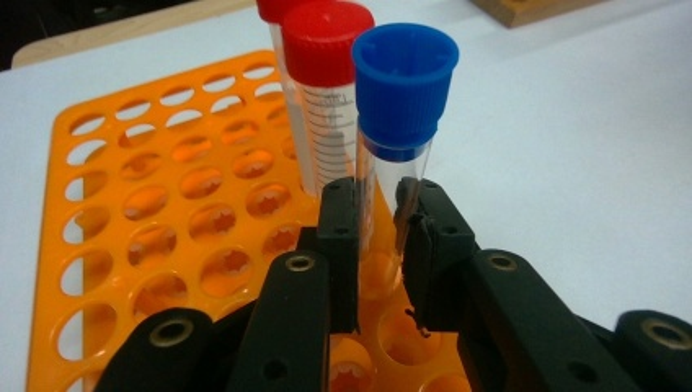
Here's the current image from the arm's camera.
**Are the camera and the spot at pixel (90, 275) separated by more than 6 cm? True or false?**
true

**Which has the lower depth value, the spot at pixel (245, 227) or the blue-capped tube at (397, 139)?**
Of the spot at pixel (245, 227) and the blue-capped tube at (397, 139), the one in front from the camera's view is the blue-capped tube at (397, 139).

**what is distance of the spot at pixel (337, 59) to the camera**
In camera coordinates, the spot at pixel (337, 59) has a depth of 7.3 cm.

